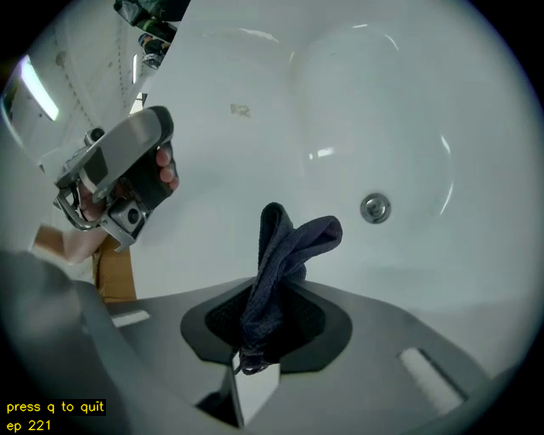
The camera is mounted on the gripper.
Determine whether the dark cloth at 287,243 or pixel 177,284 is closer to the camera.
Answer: the dark cloth at 287,243
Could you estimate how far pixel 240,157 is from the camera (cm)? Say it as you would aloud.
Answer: twenty-eight centimetres
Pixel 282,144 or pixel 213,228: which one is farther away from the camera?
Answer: pixel 282,144
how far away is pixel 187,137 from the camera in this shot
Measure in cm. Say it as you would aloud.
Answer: twenty-two centimetres
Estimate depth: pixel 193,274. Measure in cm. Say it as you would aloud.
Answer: twenty centimetres
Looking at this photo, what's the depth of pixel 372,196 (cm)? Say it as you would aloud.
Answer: twenty-four centimetres
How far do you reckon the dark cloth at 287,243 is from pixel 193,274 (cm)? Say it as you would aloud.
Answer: twenty centimetres
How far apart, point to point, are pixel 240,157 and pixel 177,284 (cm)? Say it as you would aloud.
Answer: twenty-nine centimetres
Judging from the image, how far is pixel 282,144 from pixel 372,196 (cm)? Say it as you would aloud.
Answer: twenty-seven centimetres
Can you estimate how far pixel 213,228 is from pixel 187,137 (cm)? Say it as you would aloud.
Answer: twenty-one centimetres
